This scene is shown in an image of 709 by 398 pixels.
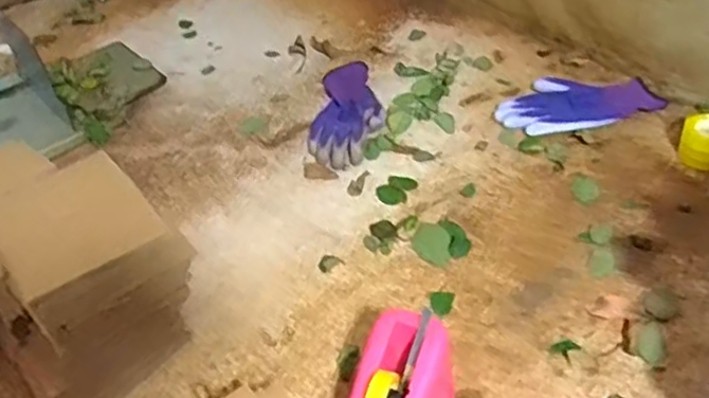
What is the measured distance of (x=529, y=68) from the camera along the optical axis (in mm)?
1101

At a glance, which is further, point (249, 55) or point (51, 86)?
point (249, 55)

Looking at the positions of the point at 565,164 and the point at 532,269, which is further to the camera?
the point at 565,164

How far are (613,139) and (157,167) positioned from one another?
624 mm

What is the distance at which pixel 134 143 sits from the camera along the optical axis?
1032 millimetres

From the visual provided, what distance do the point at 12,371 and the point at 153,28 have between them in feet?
2.263

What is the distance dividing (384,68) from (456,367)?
1.823 ft

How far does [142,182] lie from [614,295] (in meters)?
0.607

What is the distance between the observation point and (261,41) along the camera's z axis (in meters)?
1.214

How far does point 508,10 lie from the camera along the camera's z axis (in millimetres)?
1239

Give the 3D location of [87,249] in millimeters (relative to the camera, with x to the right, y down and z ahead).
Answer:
(-272, 51, 727)

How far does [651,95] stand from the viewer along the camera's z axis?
102.2cm

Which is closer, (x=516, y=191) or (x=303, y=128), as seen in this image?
(x=516, y=191)

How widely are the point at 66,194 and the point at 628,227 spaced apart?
637 mm

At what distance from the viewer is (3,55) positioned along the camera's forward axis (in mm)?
1194

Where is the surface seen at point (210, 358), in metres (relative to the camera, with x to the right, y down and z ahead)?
(-0.153, 0.169, 0.759)

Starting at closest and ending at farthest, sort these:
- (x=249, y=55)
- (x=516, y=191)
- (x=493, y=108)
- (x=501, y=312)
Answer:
(x=501, y=312), (x=516, y=191), (x=493, y=108), (x=249, y=55)

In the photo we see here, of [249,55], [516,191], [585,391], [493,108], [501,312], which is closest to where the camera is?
[585,391]

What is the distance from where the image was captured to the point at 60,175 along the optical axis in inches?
29.20

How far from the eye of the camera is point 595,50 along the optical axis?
3.753 ft

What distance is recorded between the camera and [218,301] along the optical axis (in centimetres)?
81.0

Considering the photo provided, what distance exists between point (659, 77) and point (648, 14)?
91 millimetres

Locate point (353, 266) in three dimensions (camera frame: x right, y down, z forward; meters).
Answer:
(-0.001, 0.079, 0.839)
